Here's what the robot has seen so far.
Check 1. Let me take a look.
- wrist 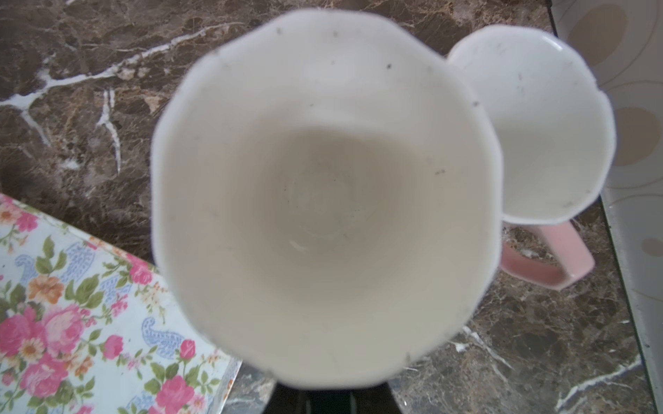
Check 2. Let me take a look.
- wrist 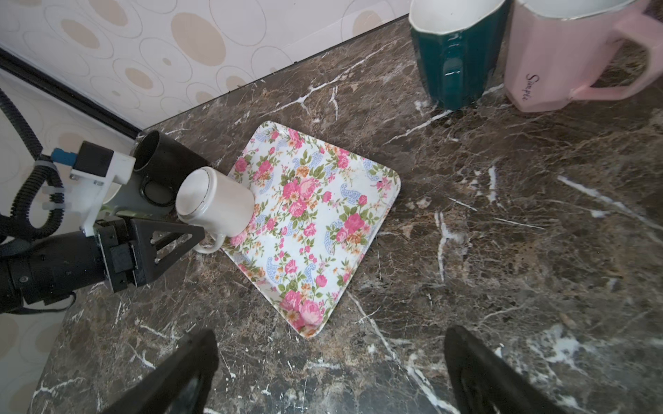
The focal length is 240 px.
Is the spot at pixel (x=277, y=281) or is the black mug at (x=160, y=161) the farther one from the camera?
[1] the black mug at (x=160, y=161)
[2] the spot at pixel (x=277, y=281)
1
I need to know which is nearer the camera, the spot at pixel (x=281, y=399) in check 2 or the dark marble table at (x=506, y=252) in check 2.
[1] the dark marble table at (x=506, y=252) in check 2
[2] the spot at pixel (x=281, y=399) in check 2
1
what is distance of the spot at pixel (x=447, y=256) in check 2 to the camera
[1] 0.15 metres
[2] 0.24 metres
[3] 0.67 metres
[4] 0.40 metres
2
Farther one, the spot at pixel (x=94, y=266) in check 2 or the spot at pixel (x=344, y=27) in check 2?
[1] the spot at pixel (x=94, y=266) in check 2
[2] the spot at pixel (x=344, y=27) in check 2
2
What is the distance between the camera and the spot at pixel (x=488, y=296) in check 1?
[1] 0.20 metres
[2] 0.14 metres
1
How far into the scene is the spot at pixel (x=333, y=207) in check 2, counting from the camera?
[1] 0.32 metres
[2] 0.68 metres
1
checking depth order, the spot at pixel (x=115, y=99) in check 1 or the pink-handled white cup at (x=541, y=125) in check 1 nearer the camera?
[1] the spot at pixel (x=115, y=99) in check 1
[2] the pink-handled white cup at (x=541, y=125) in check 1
2
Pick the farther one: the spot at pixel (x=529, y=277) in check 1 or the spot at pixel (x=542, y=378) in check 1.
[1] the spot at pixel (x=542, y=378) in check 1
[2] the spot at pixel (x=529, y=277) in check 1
1
